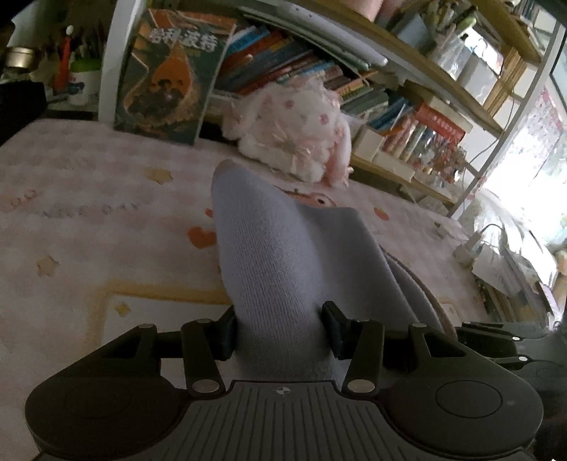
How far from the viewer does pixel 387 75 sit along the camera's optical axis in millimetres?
545

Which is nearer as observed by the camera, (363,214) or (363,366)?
(363,366)

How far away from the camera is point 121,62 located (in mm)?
306

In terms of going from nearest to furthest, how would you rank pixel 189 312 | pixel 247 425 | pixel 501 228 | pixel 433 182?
pixel 247 425, pixel 189 312, pixel 433 182, pixel 501 228

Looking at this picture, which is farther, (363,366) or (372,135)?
(372,135)

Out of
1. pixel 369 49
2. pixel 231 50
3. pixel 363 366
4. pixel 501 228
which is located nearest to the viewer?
pixel 363 366

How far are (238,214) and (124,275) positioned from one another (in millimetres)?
142

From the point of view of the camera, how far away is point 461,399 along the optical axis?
0.046 meters

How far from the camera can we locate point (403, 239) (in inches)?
18.16

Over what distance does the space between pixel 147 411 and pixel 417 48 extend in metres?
0.601

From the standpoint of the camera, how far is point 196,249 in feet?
0.878

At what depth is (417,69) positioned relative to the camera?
0.465 meters

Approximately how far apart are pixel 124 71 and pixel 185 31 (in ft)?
0.427

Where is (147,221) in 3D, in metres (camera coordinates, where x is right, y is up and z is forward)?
(-0.153, 0.025, 0.267)

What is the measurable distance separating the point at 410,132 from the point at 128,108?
0.624m

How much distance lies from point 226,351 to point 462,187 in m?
0.813

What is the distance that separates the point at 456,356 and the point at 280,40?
1.819ft

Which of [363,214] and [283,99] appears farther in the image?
[363,214]

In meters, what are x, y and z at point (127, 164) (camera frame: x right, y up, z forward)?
(-0.225, 0.115, 0.320)

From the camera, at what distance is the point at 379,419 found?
0.046m

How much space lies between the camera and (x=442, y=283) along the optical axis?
16.17 inches

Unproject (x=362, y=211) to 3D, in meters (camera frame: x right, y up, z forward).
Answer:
(0.144, 0.061, 0.471)

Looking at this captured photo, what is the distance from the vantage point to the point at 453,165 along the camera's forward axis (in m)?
0.608
